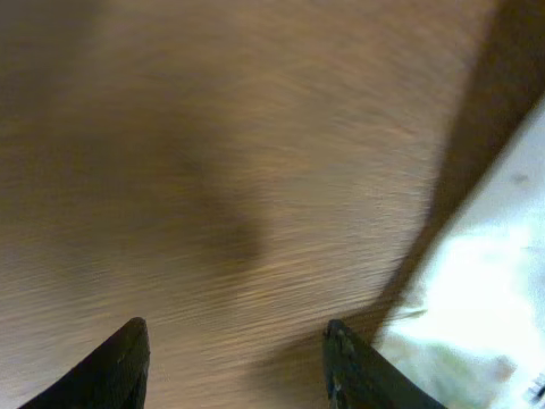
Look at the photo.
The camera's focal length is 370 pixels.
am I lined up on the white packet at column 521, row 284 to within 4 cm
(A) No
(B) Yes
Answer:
A
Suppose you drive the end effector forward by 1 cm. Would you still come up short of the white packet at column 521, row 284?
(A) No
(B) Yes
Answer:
B
